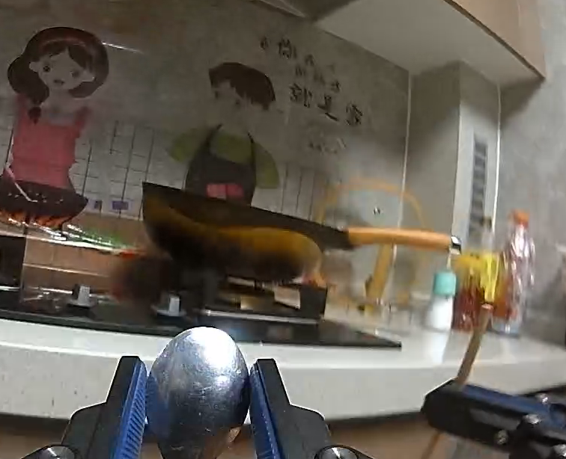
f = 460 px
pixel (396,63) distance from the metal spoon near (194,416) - 1.268 m
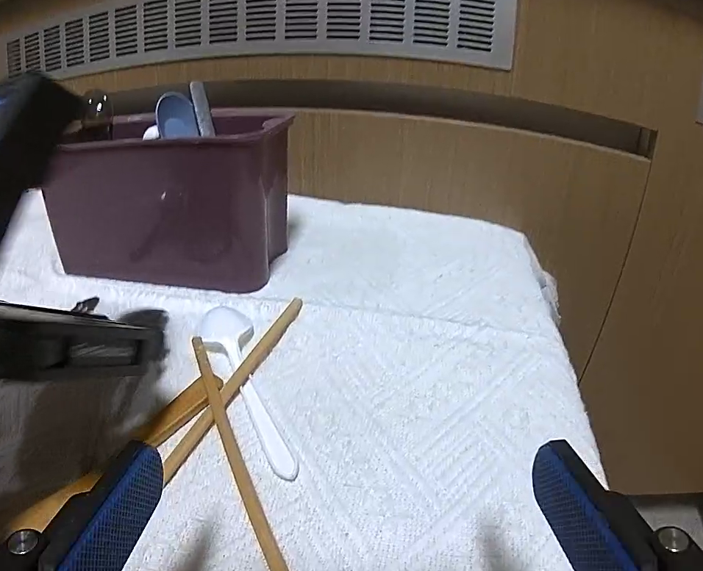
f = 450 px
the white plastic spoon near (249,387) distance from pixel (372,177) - 0.253 m
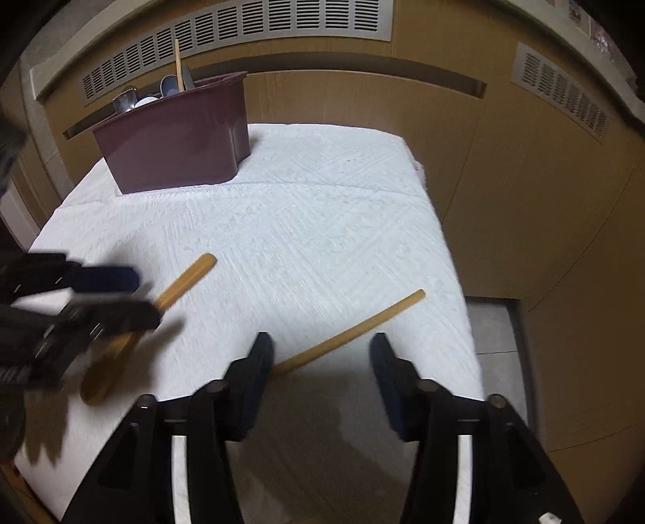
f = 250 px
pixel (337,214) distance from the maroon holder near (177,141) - 0.156 m
